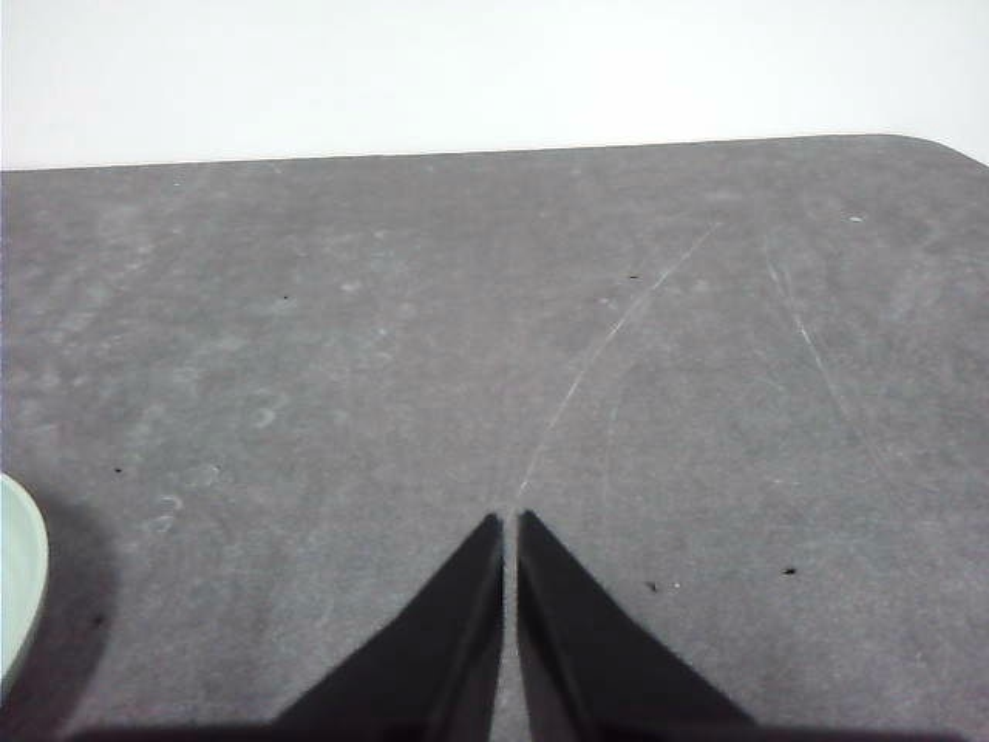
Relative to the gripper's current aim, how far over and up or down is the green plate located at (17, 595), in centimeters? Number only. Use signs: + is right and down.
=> (-17.1, 8.9)
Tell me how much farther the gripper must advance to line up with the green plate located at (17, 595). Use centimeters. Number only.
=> 9.3
